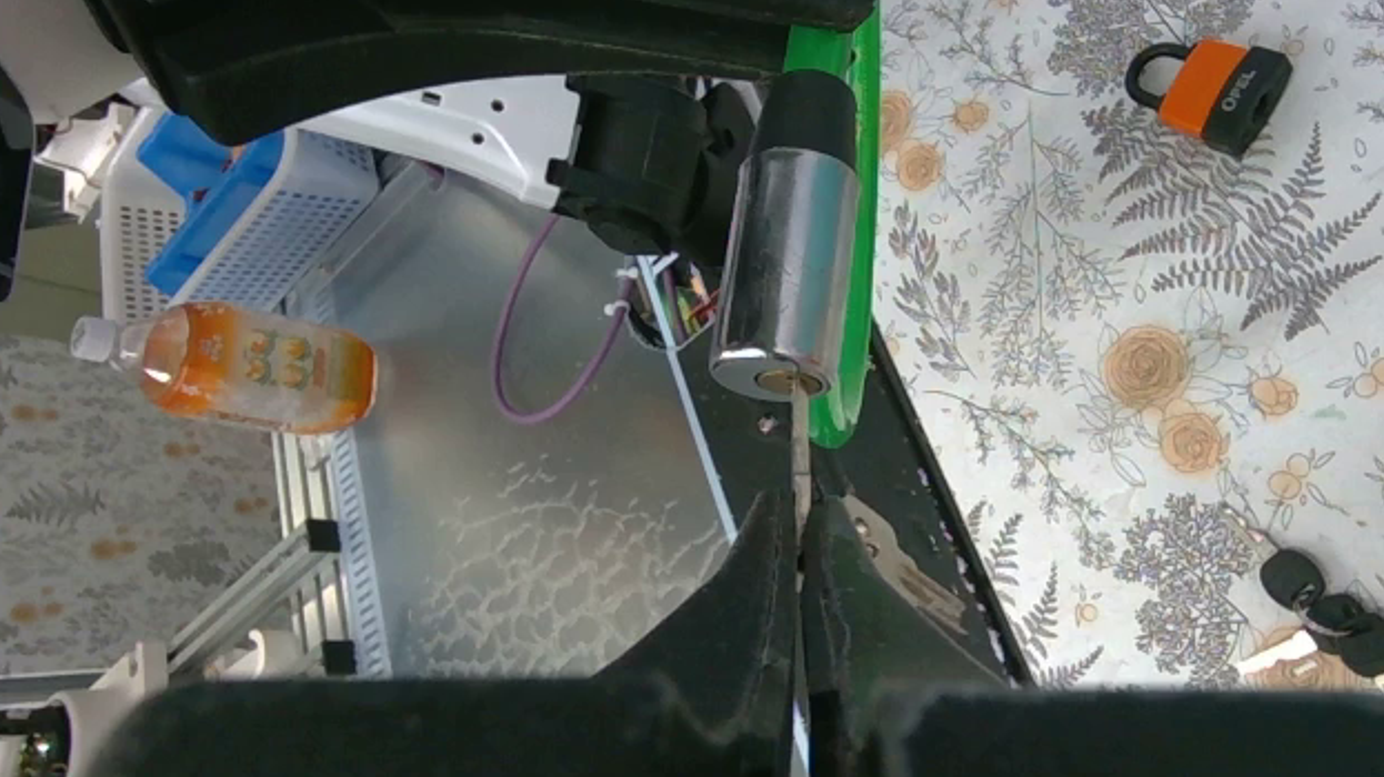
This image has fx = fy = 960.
[request] Give me the depth of the orange padlock at column 1211, row 92.
[1] 17 in
[2] 12 in
[reply] 1
